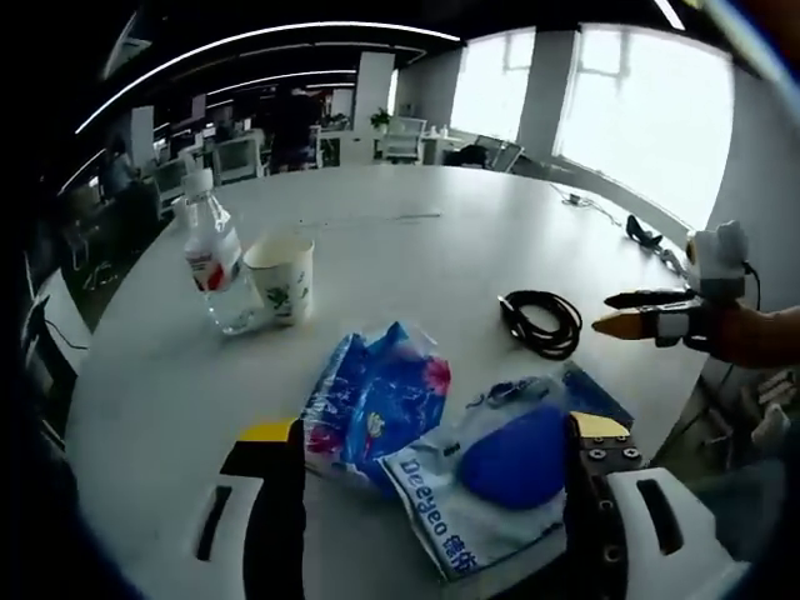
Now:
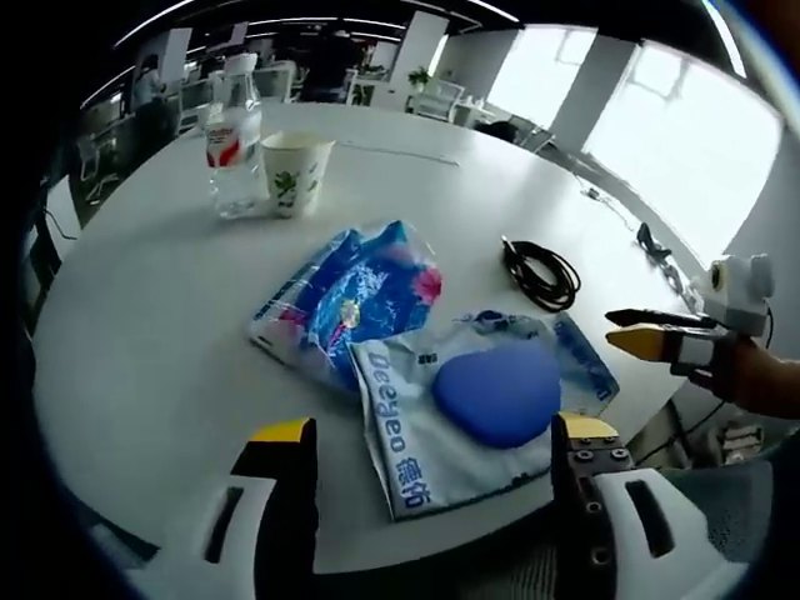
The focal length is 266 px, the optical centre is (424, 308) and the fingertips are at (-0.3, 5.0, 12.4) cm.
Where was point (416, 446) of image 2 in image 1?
[456, 525]
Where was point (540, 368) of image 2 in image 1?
[555, 425]
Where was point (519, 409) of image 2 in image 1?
[541, 470]
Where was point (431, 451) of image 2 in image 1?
[470, 526]
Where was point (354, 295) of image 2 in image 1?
[374, 406]
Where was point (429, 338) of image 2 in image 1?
[449, 430]
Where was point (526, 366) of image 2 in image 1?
[542, 428]
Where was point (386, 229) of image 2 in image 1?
[387, 333]
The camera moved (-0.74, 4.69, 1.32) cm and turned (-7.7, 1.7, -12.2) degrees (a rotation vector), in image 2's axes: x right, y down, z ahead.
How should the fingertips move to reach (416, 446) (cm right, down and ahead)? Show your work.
Same point in image 1: (456, 525)
Lens distortion: too large to triangulate
Depth by eye ≈ 13.3 cm
Right of the camera ≈ -0.4 cm
Down from the camera ≈ 7.7 cm
From the fingertips = (right, down, depth) - fingertips = (-0.4, 7.7, 13.3) - (-0.3, 5.0, 12.4) = (-0.1, 2.7, 0.9) cm
Between the fingers? no
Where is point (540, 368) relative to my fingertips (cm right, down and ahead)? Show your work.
Same point in image 1: (555, 425)
Lens distortion: too large to triangulate
Depth by eye ≈ 19.4 cm
Right of the camera ≈ 9.3 cm
Down from the camera ≈ 4.8 cm
From the fingertips = (right, down, depth) - fingertips = (9.3, 4.8, 19.4) - (-0.3, 5.0, 12.4) = (9.6, -0.2, 7.0) cm
Between the fingers? no
